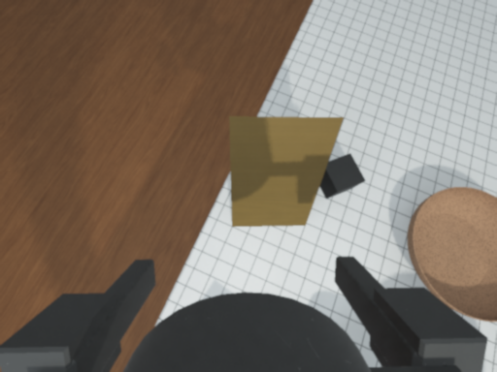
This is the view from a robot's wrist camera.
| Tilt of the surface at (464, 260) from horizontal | 0° |
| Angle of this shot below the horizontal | 74° |
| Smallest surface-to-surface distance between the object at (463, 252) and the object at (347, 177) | 5 cm |
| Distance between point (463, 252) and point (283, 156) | 22 cm |
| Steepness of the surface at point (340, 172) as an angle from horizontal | 0° |
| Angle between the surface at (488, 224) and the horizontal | 37° |
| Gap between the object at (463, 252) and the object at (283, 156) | 9 cm |
